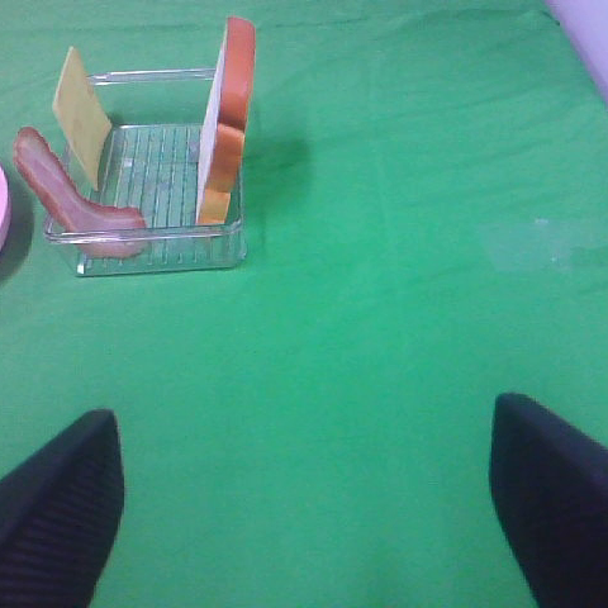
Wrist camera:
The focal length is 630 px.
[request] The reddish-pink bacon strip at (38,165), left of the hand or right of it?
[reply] left
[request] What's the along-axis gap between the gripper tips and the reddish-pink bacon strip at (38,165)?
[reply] 32.3 centimeters
